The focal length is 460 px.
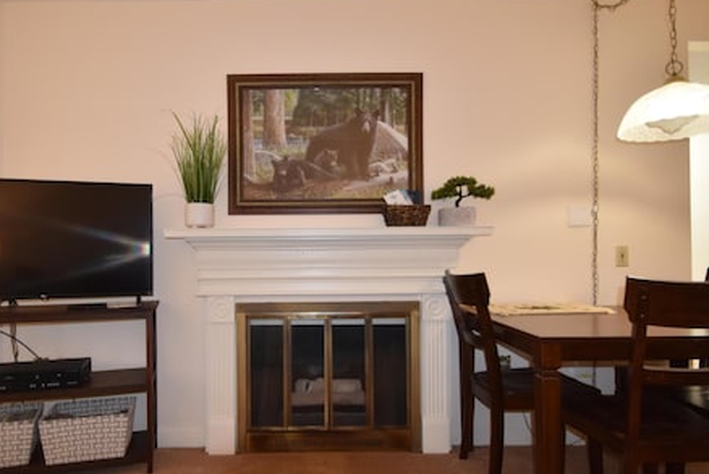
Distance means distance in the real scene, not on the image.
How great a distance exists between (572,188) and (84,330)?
8.90 feet

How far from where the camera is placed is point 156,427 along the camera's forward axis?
7.69ft

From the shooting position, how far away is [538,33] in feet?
8.48

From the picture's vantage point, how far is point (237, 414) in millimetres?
2261

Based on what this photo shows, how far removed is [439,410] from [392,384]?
26 centimetres

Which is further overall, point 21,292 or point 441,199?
point 441,199

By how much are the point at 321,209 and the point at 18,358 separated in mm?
1756

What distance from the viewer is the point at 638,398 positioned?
4.64 ft

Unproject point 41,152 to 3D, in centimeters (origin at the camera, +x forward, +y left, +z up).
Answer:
(236, 167, 45)

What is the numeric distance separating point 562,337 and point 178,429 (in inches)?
75.9

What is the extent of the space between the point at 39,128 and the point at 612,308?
308cm

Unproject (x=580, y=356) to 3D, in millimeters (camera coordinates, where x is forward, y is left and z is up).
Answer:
(1517, -722, -387)

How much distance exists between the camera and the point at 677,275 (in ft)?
8.52

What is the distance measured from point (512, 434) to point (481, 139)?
158cm

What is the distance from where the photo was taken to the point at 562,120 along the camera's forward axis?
8.47 feet

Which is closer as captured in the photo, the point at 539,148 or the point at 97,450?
the point at 97,450

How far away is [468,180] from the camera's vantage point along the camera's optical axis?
2294 mm

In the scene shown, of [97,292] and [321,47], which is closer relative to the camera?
[97,292]

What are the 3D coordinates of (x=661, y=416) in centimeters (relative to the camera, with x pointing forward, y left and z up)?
(158, -101, -60)

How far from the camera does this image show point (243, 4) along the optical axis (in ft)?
8.12

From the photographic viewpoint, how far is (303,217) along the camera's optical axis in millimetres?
2450
